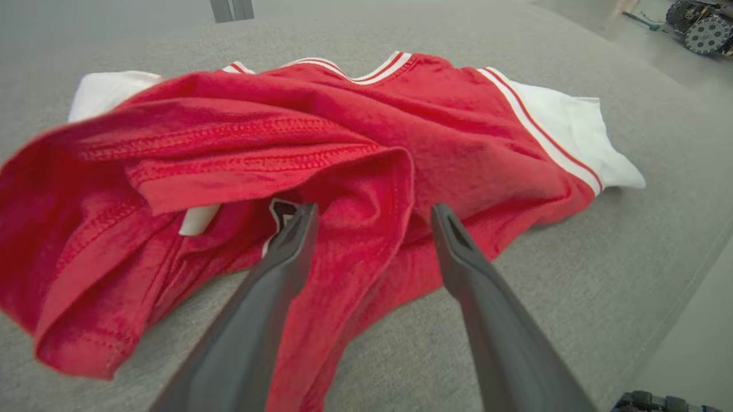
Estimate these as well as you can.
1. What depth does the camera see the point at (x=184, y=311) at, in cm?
Depth: 13.0 cm.
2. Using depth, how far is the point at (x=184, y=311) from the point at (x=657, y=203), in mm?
The distance is about 349 mm.
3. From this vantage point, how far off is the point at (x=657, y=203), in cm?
Roughly 22.6 cm.
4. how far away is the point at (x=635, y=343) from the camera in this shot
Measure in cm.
Around 16.0 cm.
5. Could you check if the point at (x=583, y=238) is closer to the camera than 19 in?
Yes.
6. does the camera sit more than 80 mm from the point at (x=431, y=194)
Yes.
